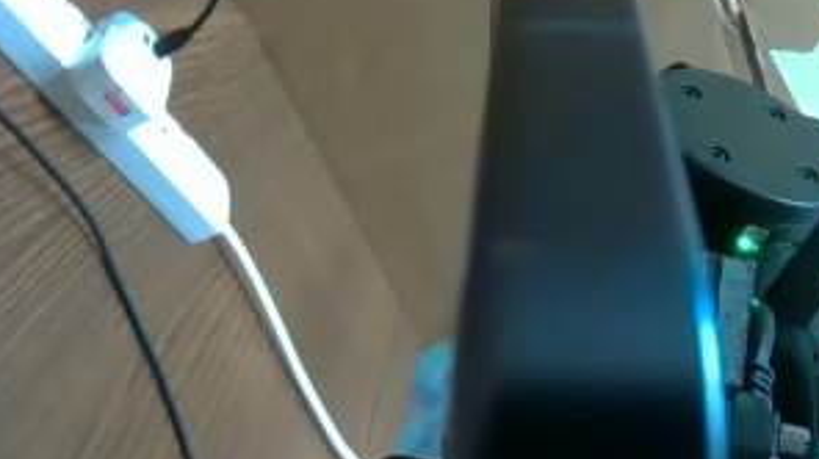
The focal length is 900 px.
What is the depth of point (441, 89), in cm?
89.9
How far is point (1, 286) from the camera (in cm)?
42.8
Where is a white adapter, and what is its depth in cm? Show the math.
Location: (95, 67)
Endpoints: (76, 123), (151, 50)
Apparent span = √((151 − 76)² + (123 − 50)²) = 105 px
Physical span ≈ 6.1 cm
Distance from the camera = focal length × physical span ÷ apparent span = 900 × 6.1 ÷ 105 = 52.3 cm
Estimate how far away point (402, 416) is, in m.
0.87
